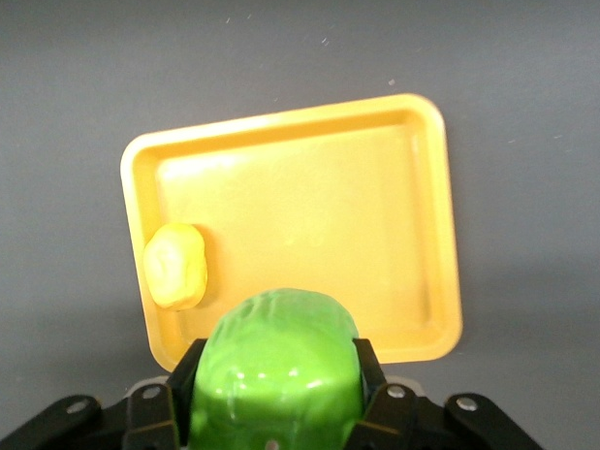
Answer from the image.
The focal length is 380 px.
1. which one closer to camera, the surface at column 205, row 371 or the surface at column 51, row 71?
surface at column 205, row 371
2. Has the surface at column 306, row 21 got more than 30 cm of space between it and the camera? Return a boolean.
true
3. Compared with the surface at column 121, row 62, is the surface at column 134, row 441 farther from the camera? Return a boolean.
false
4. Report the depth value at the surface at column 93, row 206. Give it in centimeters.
42.8
